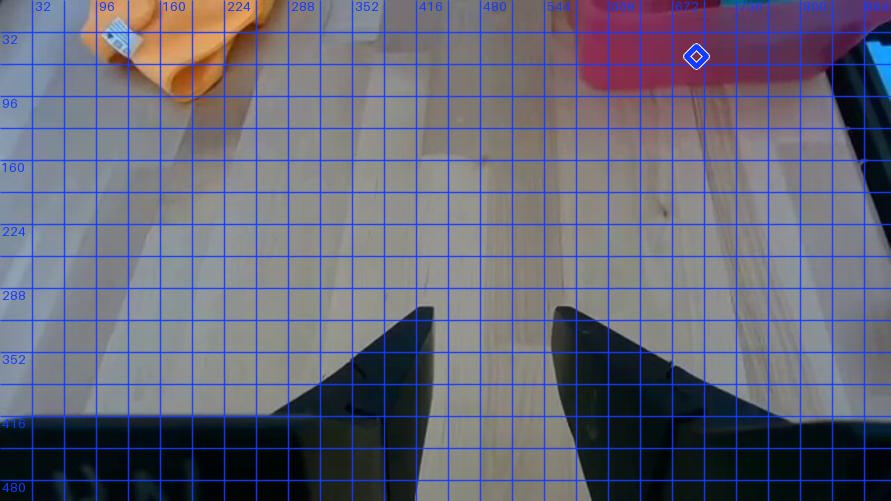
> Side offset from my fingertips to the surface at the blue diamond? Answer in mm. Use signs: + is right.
+151
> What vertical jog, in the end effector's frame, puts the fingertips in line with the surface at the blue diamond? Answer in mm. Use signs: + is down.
-78
